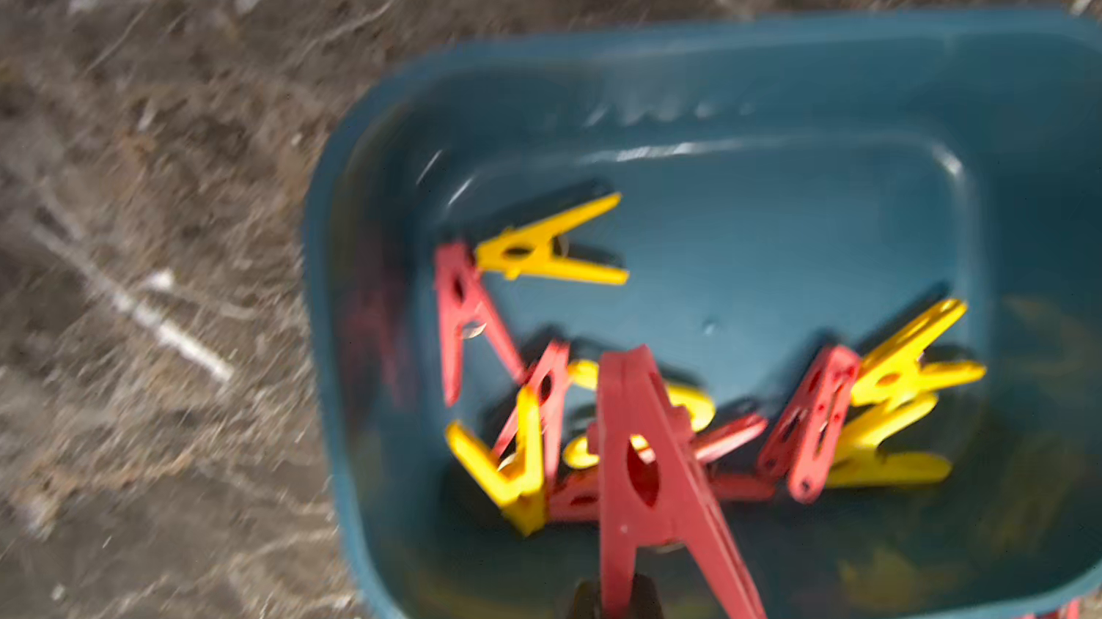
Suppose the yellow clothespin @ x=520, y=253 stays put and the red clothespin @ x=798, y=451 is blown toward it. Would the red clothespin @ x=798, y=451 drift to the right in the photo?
no

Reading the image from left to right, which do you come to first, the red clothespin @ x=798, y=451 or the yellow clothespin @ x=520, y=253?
the yellow clothespin

